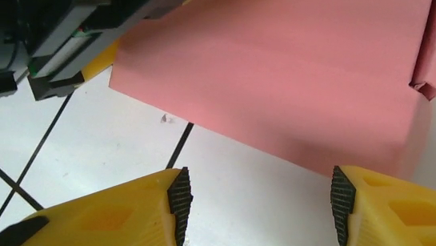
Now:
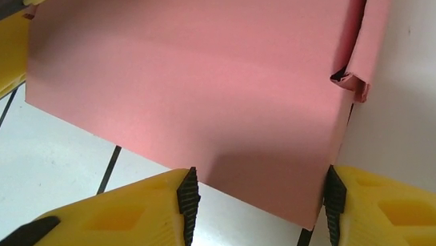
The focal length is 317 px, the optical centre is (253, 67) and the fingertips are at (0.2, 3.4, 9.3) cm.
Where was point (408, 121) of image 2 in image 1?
out of view
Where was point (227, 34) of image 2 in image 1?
[314, 41]
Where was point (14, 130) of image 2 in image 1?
[90, 113]
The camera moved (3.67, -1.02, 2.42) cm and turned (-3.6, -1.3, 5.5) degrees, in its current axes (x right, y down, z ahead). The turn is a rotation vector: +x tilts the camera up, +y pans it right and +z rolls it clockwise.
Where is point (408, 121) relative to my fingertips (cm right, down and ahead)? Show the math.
Match in image 1: out of view, so can't triangulate
Depth ≈ 11.3 cm
Right of the camera = (x − centre x) × depth / focal length = (408 − 253) × 11.3 / 317 = 5.5 cm
Down from the camera = (y − centre y) × depth / focal length = (121 − 67) × 11.3 / 317 = 1.9 cm
Offset = (right, down, depth) − fingertips = (5.5, 1.9, 11.3) − (0.2, 3.4, 9.3) = (5.3, -1.5, 2.0) cm
Between the fingers? no
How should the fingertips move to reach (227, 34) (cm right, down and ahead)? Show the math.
Match in image 1: (314, 41)
Lens distortion: small
With the camera's turn undone = (314, 41) rotated by (3.6, 1.3, -5.5) degrees = (318, 15)
Parallax in x = 318 − 227 = 91 px
Pixels from centre = 318 − 253 = 65 px
Depth = (focal length × move right − pixels from centre × move ahead) / parallax = (317 × 3.67 − 65 × 2.42) / 91 = (1163.39 − 157.3) / 91 = 1006.09 / 91 = 11.1 cm
Right of the camera = (x − centre x) × depth / focal length = (227 − 253) × 11.1 / 317 = -0.9 cm
Down from the camera = (y − centre y) × depth / focal length = (34 − 67) × 11.1 / 317 = -1.2 cm
Offset = (right, down, depth) − fingertips = (-0.9, -1.2, 11.1) − (0.2, 3.4, 9.3) = (-1.1, -4.6, 1.8) cm
Between the fingers? no
